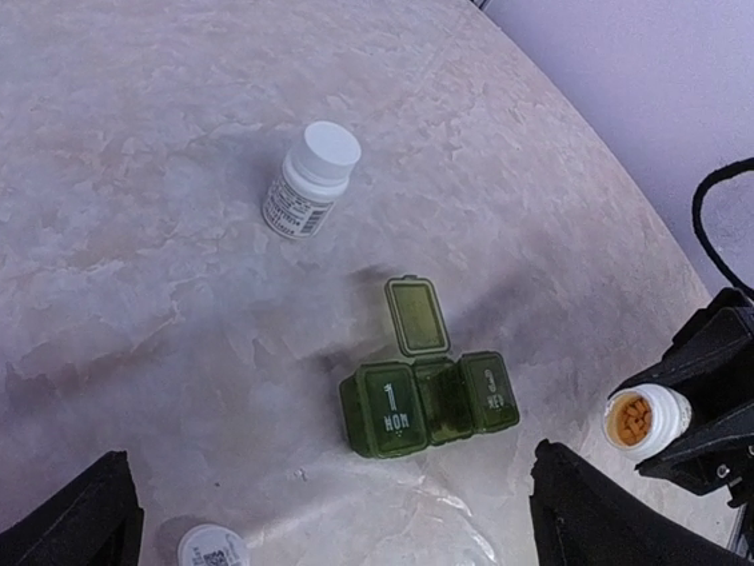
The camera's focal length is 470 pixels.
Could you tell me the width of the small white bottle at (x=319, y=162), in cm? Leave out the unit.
3.1

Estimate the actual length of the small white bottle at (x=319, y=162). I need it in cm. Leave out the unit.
6.4

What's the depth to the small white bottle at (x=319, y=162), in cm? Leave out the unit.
20.7

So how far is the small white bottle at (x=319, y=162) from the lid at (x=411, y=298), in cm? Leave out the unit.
8.1

